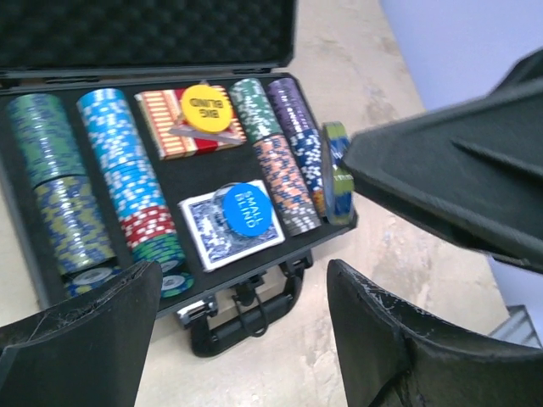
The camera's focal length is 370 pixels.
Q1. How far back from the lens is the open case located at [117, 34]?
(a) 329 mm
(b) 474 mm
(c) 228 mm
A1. (a) 329 mm

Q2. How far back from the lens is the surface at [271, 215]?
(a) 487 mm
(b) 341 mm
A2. (b) 341 mm

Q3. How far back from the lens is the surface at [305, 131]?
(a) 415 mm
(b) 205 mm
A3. (a) 415 mm

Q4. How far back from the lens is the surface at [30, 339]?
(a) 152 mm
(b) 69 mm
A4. (b) 69 mm

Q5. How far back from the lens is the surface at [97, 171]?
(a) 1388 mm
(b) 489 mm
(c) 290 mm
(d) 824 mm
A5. (c) 290 mm

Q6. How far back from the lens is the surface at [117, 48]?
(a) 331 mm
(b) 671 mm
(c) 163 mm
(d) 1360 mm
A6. (a) 331 mm

